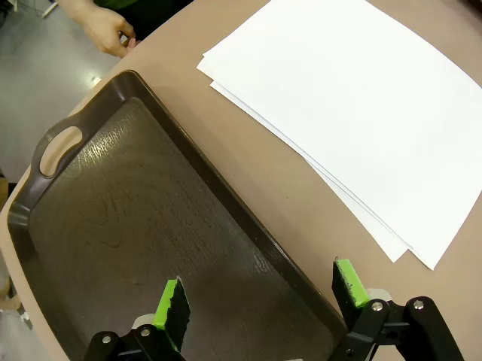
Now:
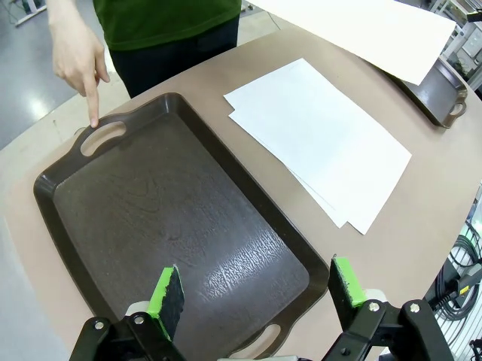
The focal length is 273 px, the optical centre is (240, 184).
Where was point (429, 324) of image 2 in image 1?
on the gripper
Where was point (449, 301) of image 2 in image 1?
out of view
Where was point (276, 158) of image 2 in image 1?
[289, 146]
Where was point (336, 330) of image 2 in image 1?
out of view
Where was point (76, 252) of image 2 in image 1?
[53, 290]
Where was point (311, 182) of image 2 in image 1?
[350, 184]
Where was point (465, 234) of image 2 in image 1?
out of view
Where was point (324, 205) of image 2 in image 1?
[371, 225]
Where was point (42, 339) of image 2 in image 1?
hidden
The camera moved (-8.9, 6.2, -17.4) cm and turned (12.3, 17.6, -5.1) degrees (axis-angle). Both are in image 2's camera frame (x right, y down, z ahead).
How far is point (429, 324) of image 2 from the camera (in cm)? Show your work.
In image 1: it moves with the camera, so can't triangulate
Depth ≈ 7.5 cm
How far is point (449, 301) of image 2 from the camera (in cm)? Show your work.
In image 1: out of view, so can't triangulate
Depth ≈ 50.0 cm
